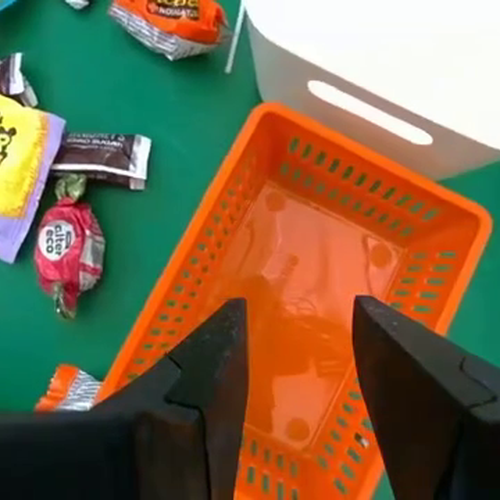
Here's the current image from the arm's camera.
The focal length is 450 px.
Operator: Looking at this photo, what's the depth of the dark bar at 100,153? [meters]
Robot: 0.235 m
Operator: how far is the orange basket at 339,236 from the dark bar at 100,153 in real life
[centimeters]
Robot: 13.3 cm
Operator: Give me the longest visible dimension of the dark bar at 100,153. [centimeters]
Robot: 4.5 cm
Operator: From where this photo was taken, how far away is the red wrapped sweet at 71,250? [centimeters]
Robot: 22.3 cm
